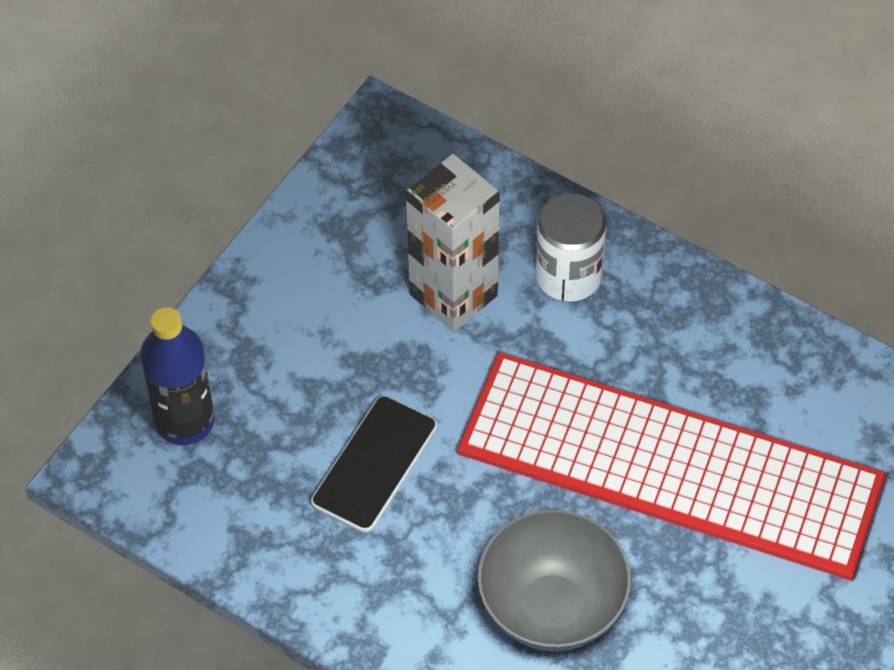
**Question:** Can you tell how far pixel <552, 611> is from the camera? (in metres)
**Answer:** 2.65 metres

**Question:** Quick one: depth of the can seen at <570, 247>? (in metres)
**Answer:** 2.76 metres

**Question:** What's the distance from my viewpoint to the bowl seen at <554, 580>? (in metres)
**Answer:** 2.67 metres

**Question:** How far back from the lens is the keyboard seen at <673, 464>? (in metres)
**Answer:** 2.73 metres

**Question:** Estimate the camera's range to the box seen at <453, 242>. (in metres)
**Answer:** 2.68 metres

**Question:** Let me know the depth of pixel <233, 512>. (in metres)
**Answer:** 2.72 metres

**Question:** What is the direct line distance between the can seen at <570, 247> and pixel <552, 611>? (in metres)
**Answer:** 0.39 metres

**Question:** Depth estimate for pixel <500, 586>, please. (in metres)
**Answer:** 2.65 metres

